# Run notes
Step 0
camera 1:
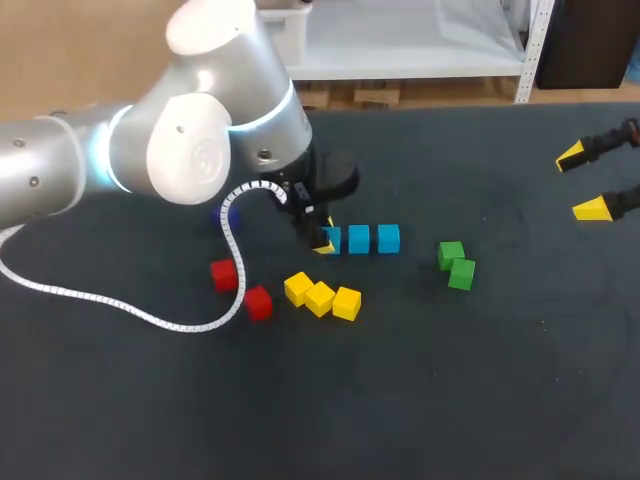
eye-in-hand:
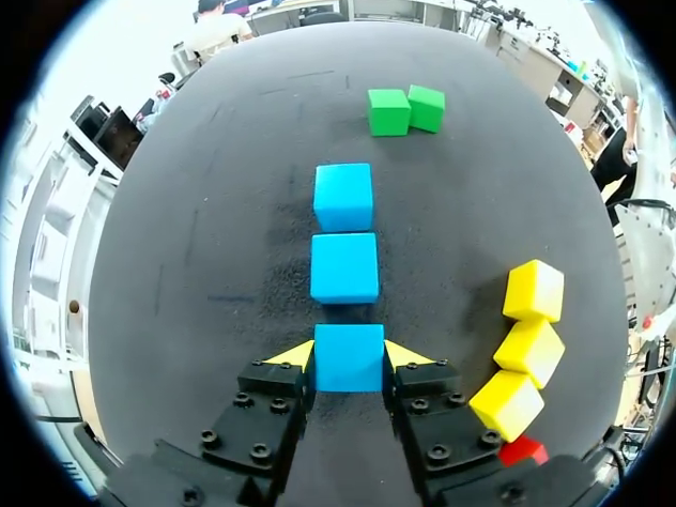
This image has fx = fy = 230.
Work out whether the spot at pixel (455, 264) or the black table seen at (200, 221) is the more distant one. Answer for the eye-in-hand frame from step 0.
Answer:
The black table seen at (200, 221) is further.
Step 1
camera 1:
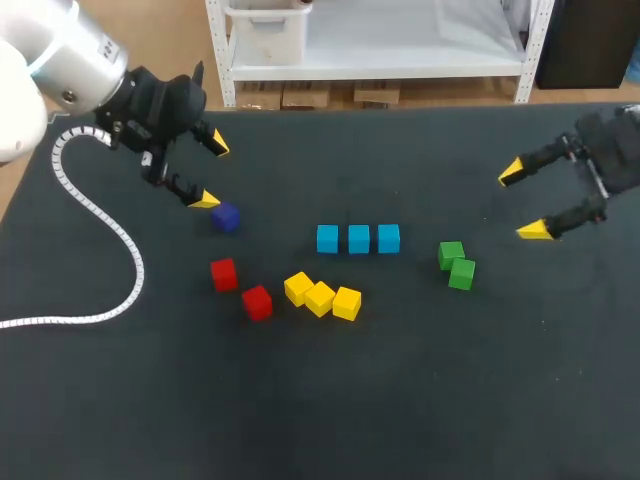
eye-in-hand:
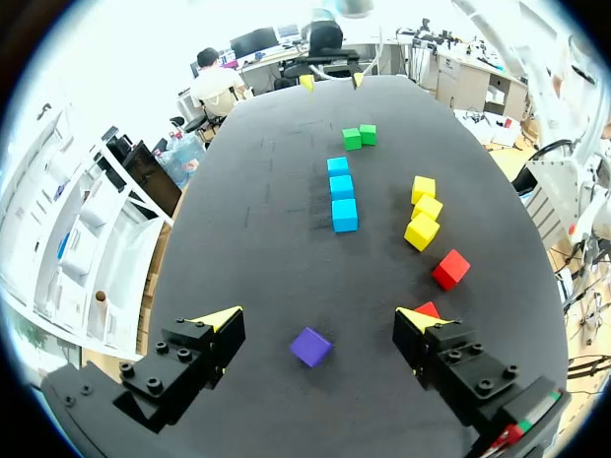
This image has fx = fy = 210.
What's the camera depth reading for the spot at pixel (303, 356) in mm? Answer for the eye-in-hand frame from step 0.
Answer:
Maybe 88 millimeters.
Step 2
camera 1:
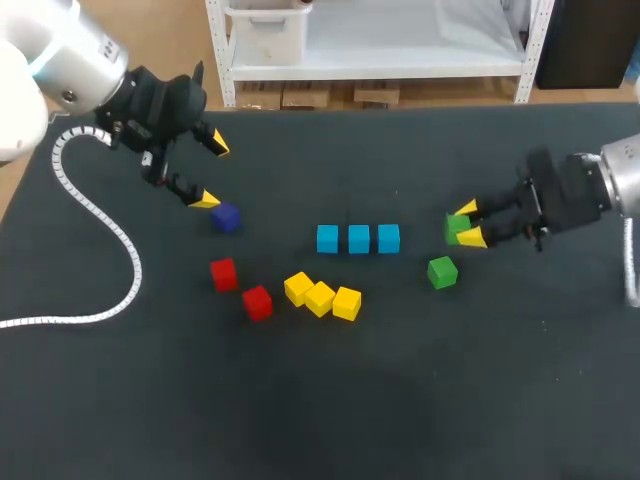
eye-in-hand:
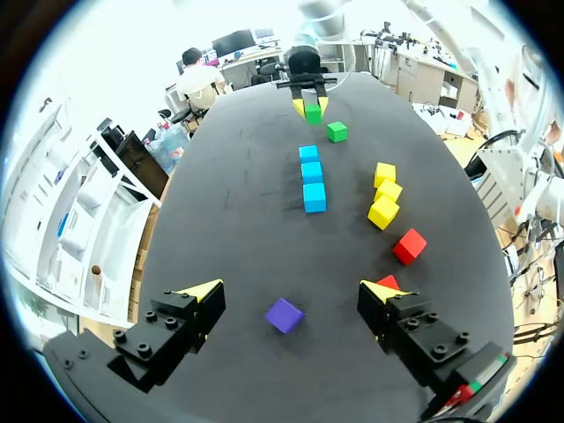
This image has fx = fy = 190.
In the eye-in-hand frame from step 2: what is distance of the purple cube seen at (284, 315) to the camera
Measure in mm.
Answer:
Its depth is about 179 millimeters.
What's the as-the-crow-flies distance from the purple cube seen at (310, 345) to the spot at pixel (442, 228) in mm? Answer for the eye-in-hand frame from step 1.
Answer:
About 225 millimeters.
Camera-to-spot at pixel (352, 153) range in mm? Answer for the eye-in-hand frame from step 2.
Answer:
The camera is 328 millimeters from the spot at pixel (352, 153).
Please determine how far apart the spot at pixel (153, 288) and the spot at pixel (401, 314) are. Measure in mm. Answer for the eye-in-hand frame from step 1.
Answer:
Best guess: 1663 millimeters.
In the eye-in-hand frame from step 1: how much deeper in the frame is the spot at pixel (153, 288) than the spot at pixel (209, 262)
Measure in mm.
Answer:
Looks like 897 millimeters.
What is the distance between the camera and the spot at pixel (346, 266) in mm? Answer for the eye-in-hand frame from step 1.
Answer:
Close to 245 millimeters.
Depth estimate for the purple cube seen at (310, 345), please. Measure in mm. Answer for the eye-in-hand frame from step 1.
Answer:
That's 177 millimeters.
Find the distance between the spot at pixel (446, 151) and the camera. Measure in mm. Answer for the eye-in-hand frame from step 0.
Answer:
That's 159 millimeters.
